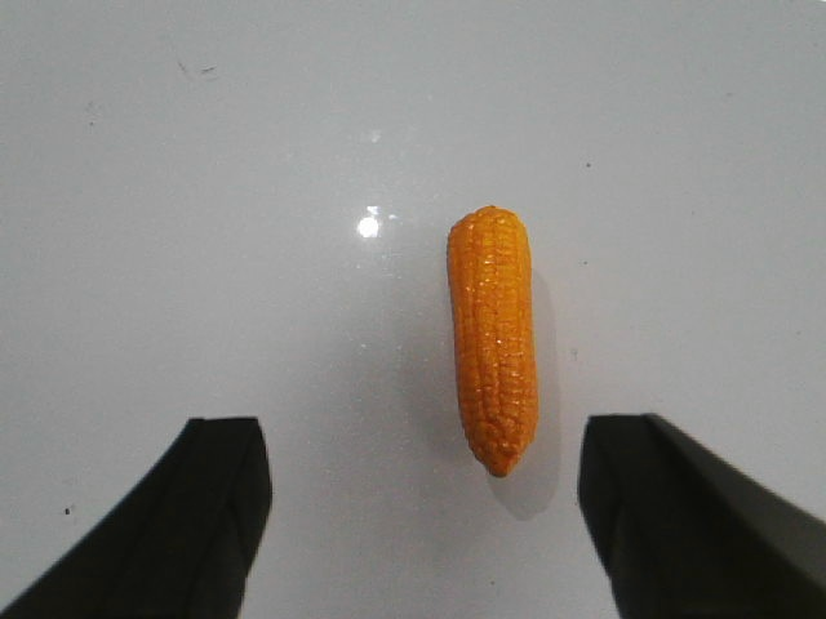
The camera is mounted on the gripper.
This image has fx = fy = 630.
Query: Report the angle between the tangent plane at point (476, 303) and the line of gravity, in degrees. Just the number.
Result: 70
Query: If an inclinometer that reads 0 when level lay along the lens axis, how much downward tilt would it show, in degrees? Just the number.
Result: 66
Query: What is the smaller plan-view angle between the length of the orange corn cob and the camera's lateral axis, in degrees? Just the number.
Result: 88
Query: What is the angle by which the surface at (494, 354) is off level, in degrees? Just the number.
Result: 5
